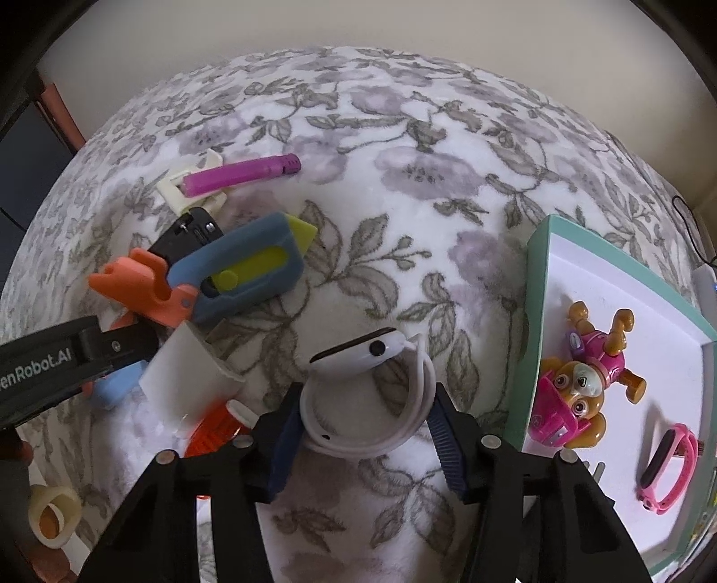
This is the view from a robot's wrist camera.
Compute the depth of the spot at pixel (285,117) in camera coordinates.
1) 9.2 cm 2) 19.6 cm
2) 19.6 cm
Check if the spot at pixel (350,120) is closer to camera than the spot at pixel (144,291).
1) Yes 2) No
2) No
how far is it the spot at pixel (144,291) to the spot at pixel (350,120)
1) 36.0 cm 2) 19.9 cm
2) 19.9 cm
